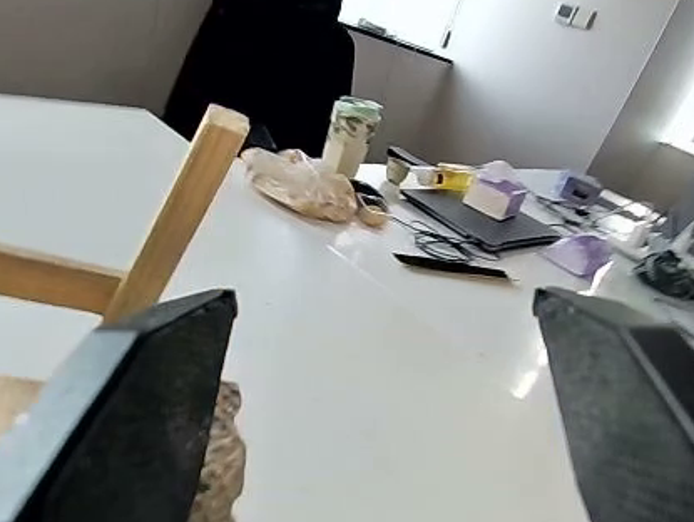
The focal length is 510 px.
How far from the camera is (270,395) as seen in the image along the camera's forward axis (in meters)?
0.383

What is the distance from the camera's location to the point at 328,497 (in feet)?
1.065

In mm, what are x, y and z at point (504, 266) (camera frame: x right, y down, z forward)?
(224, 8, 705)

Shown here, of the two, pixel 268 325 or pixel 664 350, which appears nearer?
pixel 664 350

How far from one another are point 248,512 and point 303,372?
0.415ft

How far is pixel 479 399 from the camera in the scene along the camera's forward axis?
0.441m

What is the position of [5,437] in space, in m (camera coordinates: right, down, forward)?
(-0.039, 0.021, 0.063)

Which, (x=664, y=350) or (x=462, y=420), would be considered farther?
(x=462, y=420)

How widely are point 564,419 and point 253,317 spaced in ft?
1.285

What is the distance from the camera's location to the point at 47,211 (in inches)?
20.25

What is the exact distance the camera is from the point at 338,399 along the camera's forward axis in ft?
1.305

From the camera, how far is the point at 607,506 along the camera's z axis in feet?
0.228

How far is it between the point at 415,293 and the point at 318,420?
236 mm

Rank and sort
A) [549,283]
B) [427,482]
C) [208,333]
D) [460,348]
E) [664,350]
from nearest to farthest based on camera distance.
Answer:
1. [664,350]
2. [208,333]
3. [427,482]
4. [460,348]
5. [549,283]

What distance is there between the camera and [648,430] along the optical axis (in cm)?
6.1

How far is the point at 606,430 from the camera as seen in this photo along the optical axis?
0.231ft

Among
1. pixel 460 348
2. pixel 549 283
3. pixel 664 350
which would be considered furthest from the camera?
pixel 549 283

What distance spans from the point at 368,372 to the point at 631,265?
62.3 cm

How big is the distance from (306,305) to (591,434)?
1.398 feet

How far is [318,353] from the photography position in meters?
0.437

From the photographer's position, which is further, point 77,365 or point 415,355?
point 415,355

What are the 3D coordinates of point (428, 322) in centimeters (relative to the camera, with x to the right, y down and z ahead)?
(8.6, 6.5, 52.7)

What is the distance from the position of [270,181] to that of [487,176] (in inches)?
15.17
